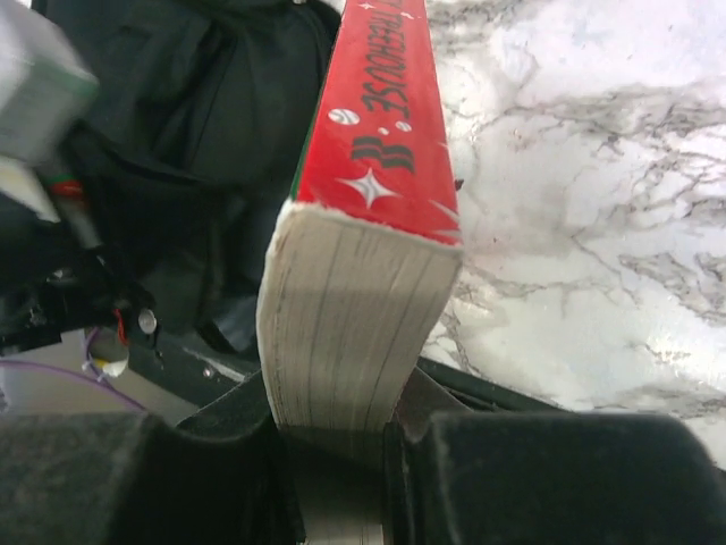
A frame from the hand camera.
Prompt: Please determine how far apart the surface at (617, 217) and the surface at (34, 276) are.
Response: They're about 334 millimetres apart.

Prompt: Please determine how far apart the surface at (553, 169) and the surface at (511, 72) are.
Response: They're about 74 millimetres apart.

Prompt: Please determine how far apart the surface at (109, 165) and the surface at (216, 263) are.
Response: They're about 109 millimetres apart.

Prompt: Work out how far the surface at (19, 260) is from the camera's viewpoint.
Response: Estimated at 198 millimetres.

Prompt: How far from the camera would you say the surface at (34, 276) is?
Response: It's 209 millimetres away.

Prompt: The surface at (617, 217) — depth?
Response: 288 millimetres from the camera.

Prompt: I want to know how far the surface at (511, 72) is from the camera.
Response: Maybe 306 millimetres.

